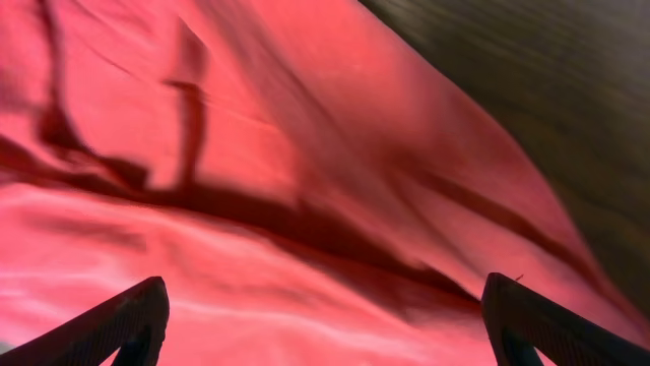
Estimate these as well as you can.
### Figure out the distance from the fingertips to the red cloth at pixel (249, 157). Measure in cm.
11.2 cm.

